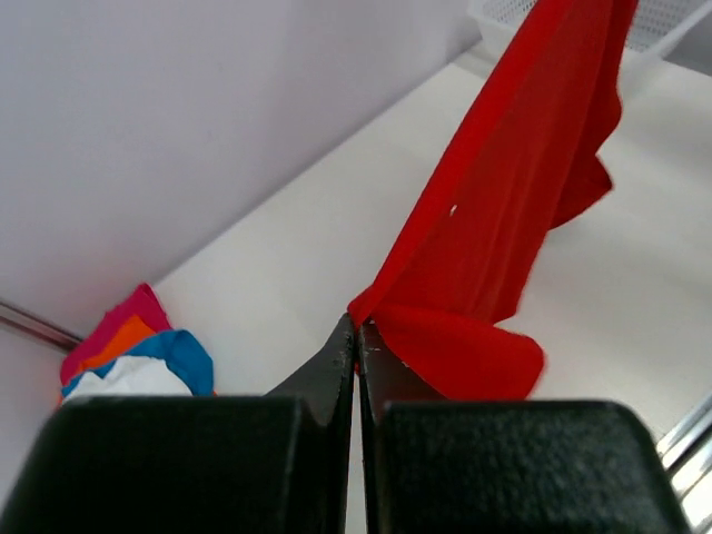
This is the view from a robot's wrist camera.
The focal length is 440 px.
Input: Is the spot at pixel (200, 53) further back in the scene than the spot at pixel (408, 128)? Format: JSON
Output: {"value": false}
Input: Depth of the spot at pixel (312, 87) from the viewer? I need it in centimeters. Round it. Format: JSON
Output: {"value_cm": 76}
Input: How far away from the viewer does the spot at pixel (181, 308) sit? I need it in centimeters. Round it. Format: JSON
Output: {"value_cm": 76}
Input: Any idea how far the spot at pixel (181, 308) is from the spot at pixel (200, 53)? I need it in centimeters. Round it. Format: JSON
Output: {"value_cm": 41}
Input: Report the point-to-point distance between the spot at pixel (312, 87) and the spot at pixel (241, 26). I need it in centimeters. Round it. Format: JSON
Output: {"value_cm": 16}
